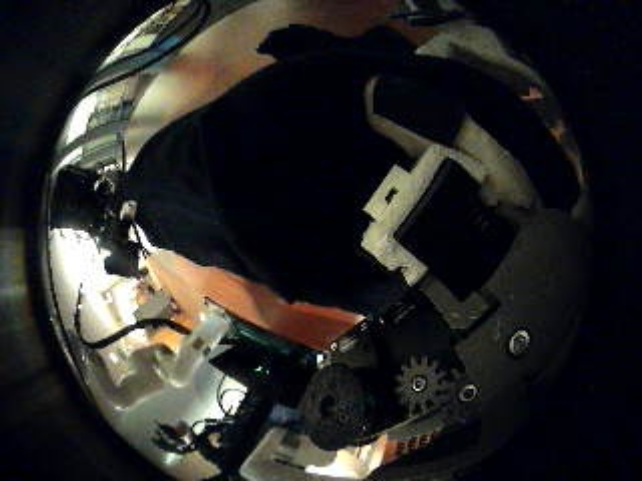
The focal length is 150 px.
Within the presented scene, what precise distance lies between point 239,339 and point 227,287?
452mm

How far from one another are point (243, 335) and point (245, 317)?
1.001ft

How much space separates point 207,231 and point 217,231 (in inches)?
0.92

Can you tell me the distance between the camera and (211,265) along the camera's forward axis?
208 millimetres

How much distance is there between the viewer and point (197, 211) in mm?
167

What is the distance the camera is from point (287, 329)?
0.242m

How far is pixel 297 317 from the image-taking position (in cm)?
21.5

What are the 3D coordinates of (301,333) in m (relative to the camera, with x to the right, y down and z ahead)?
(-0.023, 0.168, 0.233)

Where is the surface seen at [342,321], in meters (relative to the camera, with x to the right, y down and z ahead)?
(0.036, 0.115, 0.187)

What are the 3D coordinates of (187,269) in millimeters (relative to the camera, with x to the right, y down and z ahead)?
(-317, 82, 299)

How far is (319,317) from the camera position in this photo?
0.647 ft

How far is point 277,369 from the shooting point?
0.426m

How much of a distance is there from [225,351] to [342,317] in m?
0.618

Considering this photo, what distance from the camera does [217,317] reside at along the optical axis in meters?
0.441

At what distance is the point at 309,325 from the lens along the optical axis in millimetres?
214

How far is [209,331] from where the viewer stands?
394mm
